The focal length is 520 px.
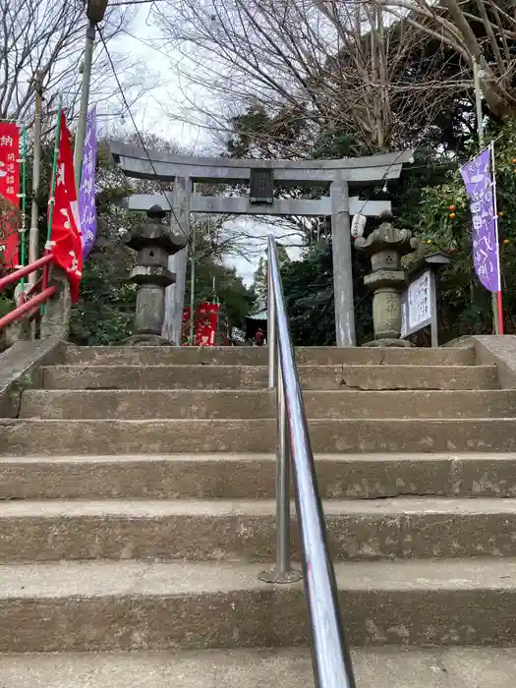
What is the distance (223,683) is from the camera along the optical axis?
1.37 meters

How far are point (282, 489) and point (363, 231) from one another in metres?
7.97

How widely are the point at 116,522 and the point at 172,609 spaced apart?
1.46 ft

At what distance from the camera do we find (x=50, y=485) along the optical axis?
7.25 feet

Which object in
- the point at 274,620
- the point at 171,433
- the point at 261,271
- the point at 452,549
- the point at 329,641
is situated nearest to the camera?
the point at 329,641

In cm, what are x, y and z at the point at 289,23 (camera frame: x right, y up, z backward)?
(65, 668, -1083)

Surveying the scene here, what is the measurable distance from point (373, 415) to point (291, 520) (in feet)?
4.00

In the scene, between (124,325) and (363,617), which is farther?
(124,325)

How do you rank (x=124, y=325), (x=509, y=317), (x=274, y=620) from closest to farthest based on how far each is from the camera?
1. (x=274, y=620)
2. (x=509, y=317)
3. (x=124, y=325)

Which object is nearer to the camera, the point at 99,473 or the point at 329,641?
the point at 329,641

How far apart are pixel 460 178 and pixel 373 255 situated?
6.24ft

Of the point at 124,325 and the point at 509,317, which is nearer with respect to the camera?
the point at 509,317

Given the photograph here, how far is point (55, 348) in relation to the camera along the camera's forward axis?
348 centimetres

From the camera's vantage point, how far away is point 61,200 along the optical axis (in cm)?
386

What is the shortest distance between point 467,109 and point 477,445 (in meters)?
10.9

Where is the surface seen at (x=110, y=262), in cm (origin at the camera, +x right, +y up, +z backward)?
(-297, 164, -1050)

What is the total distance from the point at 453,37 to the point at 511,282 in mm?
4374

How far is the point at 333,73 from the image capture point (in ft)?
36.9

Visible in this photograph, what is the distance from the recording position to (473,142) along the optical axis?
647 cm

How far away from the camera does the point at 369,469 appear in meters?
2.22

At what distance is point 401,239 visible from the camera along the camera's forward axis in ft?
16.9

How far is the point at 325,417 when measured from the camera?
289cm

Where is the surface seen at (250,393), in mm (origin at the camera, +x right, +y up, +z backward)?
(-43, -274, -2873)
